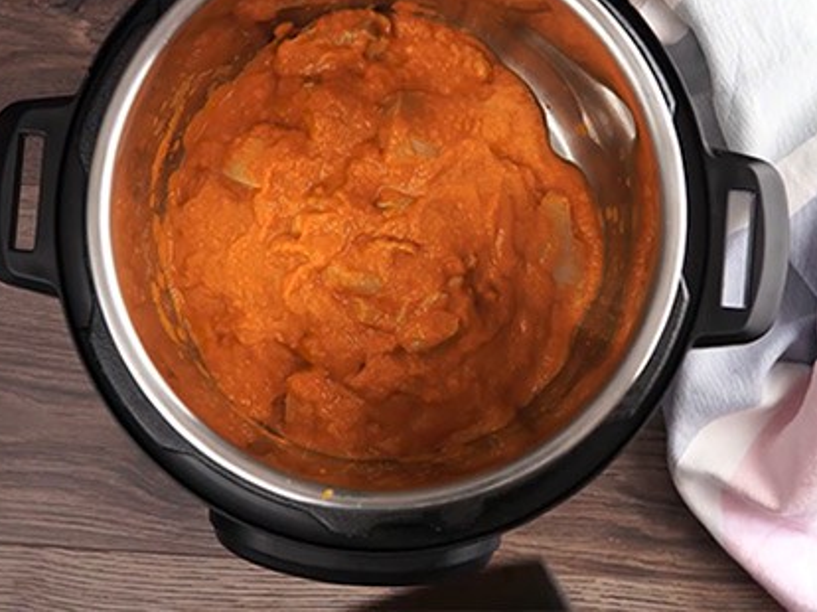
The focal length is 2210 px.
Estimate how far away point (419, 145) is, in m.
0.976
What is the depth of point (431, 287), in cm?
97.1
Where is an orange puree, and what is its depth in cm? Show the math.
Pixel: (375, 237)
Edge pixels: (304, 28), (450, 443)
Span in pixels = √((450 - 304)² + (443 - 28)²) = 440 px
Physical span ≈ 19.3 cm
Distance from the camera = focal length · physical span / span in pixels = 2210 · 19.3 / 440 = 96.9 cm
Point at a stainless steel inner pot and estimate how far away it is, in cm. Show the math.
Pixel: (519, 40)
Edge pixels: (93, 158), (679, 164)
Span in pixels = √((679 - 93)² + (164 - 158)²) = 586 px
Physical span ≈ 24.4 cm
Distance from the camera = focal length · physical span / span in pixels = 2210 · 24.4 / 586 = 92.0 cm
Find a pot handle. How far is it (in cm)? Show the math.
Pixel: (758, 251)
Edge pixels: (737, 342), (750, 158)
Span in pixels = √((750 - 737)² + (342 - 158)²) = 184 px
Physical span ≈ 7.5 cm
Distance from the camera = focal length · physical span / span in pixels = 2210 · 7.5 / 184 = 90.1 cm
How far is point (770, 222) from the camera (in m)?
0.902
